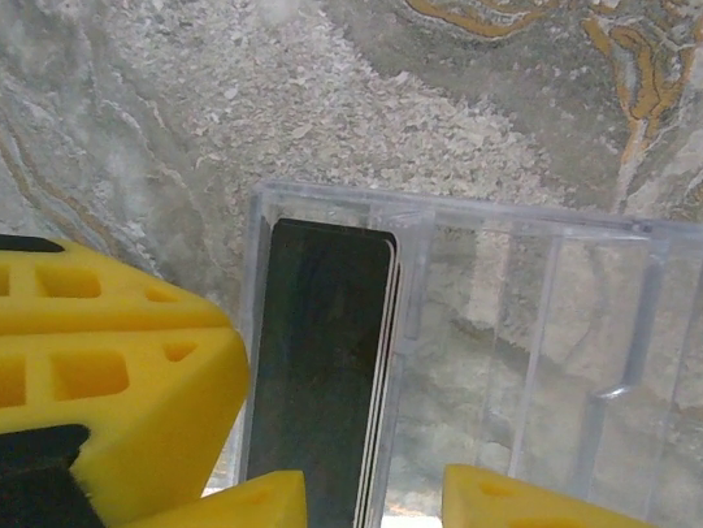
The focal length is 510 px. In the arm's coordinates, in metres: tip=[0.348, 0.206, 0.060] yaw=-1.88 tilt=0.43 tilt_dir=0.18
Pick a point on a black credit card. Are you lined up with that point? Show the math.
Black credit card: pixel (317, 402)
Going straight down, the gripper lands at: (410, 418)
Error right in the image ≈ -0.014 m
Error up in the image ≈ 0.013 m
Image right, in the arm's axes = (cos(yaw), sin(yaw)) = (cos(-1.88), sin(-1.88)) = (-0.304, -0.953)
Image up, in the arm's axes = (-sin(yaw), cos(yaw)) = (0.953, -0.304)
Move = error right × image right + error up × image up = -0.014 × (-0.304, -0.953) + 0.013 × (0.953, -0.304) = (0.017, 0.009) m
New position = tip + move = (0.348, 0.206) + (0.017, 0.009) = (0.365, 0.215) m
Distance to move = √(0.017² + 0.009²) = 0.019 m
Lined up (within 0.02 m)? 0.019 < 0.02, so yes
